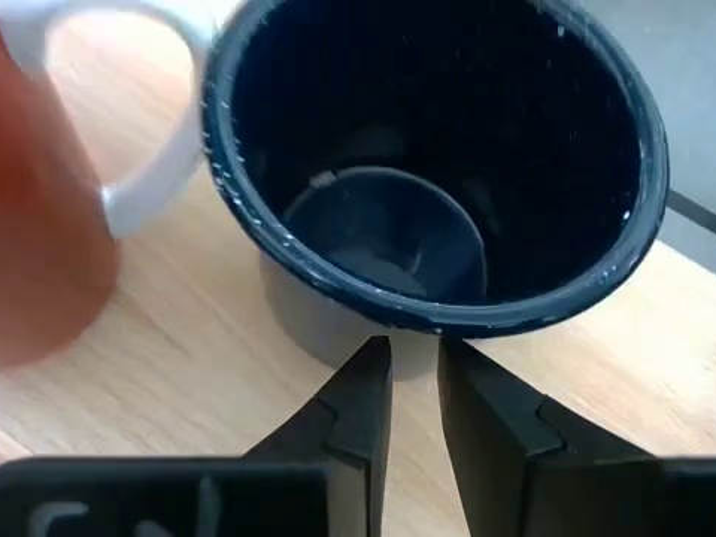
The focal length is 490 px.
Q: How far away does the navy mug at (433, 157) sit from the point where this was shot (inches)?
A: 6.0 inches
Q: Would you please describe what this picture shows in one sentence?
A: A black two-fingered gripper is positioned by a dark blue cup-like container on a light surface with a wood-grain look, with a blurry orange-red object with a white handle to the left.
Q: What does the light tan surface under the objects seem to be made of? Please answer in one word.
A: Wood
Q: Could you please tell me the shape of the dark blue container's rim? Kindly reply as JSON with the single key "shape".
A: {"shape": "round"}
